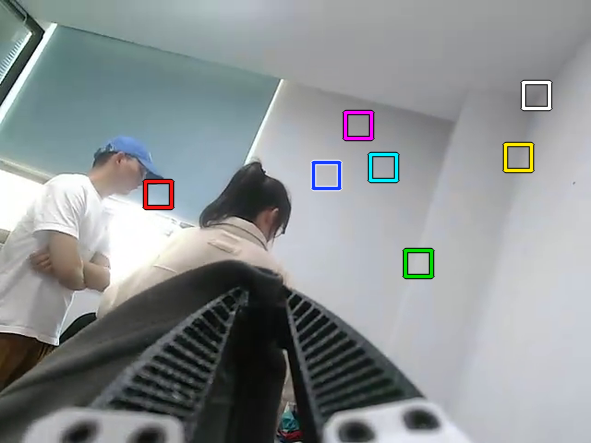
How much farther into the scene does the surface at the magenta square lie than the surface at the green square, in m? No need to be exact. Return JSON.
{"estimate_m": 0.5}
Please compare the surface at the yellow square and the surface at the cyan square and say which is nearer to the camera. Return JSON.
{"estimate": "surface at the yellow square"}
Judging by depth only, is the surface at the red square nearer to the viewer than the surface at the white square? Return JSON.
{"estimate": false}
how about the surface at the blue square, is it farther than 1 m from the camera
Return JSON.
{"estimate": true}
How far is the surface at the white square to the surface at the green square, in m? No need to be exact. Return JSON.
{"estimate_m": 1.0}
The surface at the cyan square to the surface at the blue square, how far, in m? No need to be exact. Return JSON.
{"estimate_m": 0.3}
